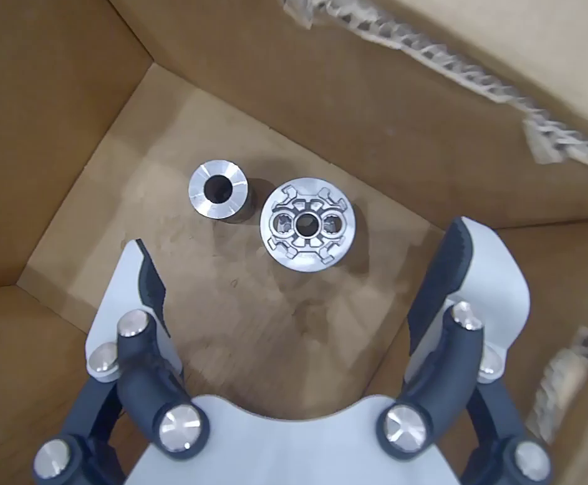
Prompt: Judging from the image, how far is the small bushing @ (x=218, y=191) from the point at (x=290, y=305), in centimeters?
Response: I'd say 10.5 centimeters.

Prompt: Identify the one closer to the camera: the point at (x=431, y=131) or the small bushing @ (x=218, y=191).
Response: The point at (x=431, y=131) is in front.

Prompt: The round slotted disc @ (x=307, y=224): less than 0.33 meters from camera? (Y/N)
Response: Y

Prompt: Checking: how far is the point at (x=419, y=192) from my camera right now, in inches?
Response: Roughly 7.8 inches.

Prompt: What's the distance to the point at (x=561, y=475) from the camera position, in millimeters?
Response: 94 millimeters from the camera.

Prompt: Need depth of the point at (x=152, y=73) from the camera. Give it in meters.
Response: Approximately 0.244 meters.

